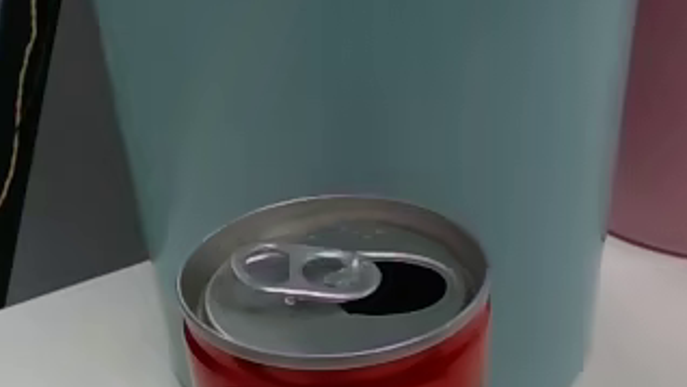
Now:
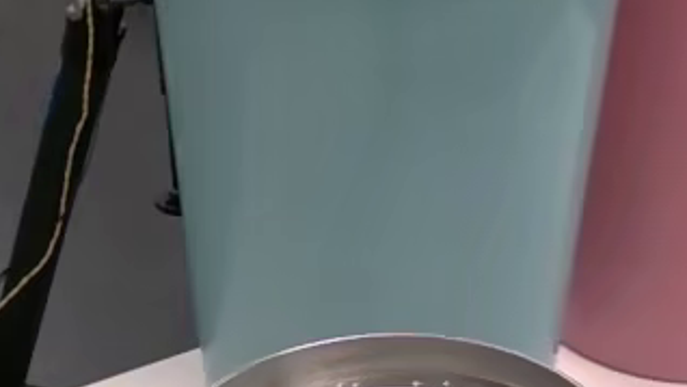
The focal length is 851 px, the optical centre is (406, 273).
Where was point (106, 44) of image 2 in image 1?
out of view
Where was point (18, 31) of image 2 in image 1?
hidden
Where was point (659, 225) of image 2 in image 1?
out of view
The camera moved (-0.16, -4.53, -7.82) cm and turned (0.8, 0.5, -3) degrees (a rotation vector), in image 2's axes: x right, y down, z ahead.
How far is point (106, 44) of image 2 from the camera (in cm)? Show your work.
Same point in image 1: out of view, so can't triangulate
Depth by eye ≈ 66.6 cm
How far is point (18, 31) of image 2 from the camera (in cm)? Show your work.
Same point in image 1: hidden, so can't triangulate
Depth by eye ≈ 420.2 cm
